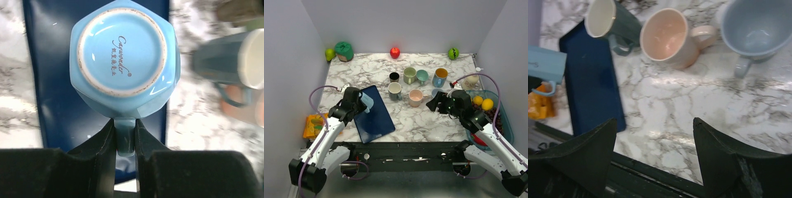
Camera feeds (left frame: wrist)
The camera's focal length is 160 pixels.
I'd like the distance from the camera to the light blue mug at (124, 53). Answer in a sentence.
The light blue mug at (124, 53) appears at a camera distance of 90 millimeters.

need distance point (114, 48) to the light blue mug at (124, 53)
Answer in a sentence.
A straight line from point (114, 48) to the light blue mug at (124, 53) would be 6 millimeters long.

How far away does point (114, 48) sit from the point where this was shot? Answer in a sentence.
The distance between the lens and point (114, 48) is 89 millimeters.

the depth at point (86, 21)? Answer in a sentence.
In this image, the depth of point (86, 21) is roughly 90 millimeters.

Quick one: depth of point (9, 8)? Answer in a sentence.
The range from the camera to point (9, 8) is 198 millimeters.

What's the 3D distance point (9, 8) to point (226, 64)? Answer in a sentence.
The 3D distance between point (9, 8) and point (226, 64) comes to 300 millimeters.

Roughly how far is point (121, 163) from point (131, 117) in the actual scene? Answer in a sentence.
distance from point (121, 163) to point (131, 117) is roughly 220 millimeters

